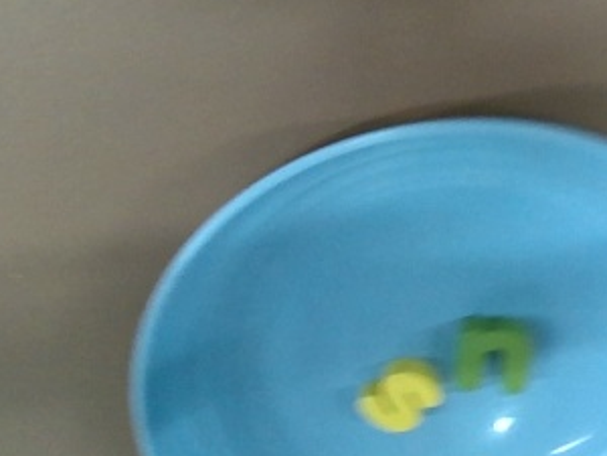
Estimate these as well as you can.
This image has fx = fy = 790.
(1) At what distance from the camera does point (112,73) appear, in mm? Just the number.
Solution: 222
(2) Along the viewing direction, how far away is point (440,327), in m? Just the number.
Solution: 0.240
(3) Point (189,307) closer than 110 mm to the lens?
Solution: Nope.
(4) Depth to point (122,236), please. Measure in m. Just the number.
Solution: 0.245
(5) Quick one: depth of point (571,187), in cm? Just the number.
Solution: 20.7
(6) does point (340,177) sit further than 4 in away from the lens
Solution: Yep.
